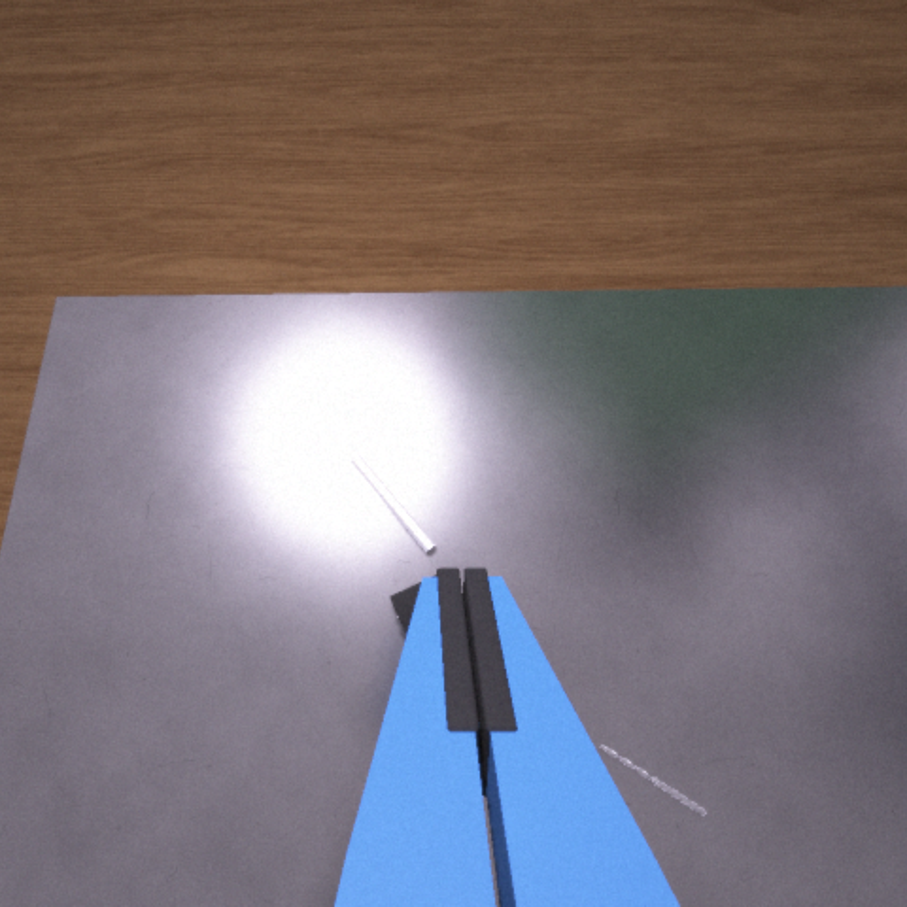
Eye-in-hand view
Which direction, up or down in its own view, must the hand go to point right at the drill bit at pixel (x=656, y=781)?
down
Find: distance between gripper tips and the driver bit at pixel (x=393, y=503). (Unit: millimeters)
233
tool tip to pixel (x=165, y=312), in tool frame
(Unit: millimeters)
200 left / 2 up / 318 forward
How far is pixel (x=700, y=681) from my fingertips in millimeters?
283
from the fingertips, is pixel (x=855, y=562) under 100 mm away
no
